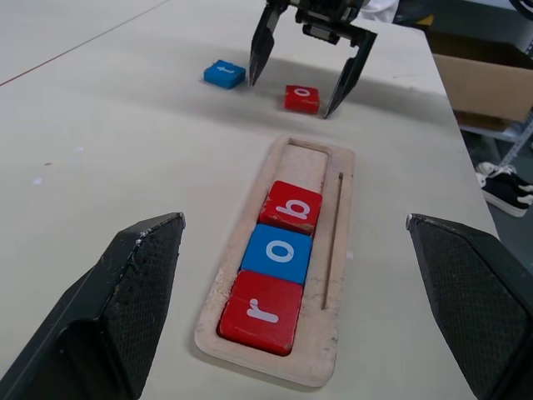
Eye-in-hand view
Which is at a greater distance from the camera, the wooden tray or the blue tile located at (x=278, y=252)? Reply in plain English. Of the wooden tray and the blue tile located at (x=278, y=252), the camera is farther from the wooden tray.
Would the wooden tray make it through a 2 in-wide passage? no
check: width of the blue tile located at (x=278, y=252) < 0.5 in? no
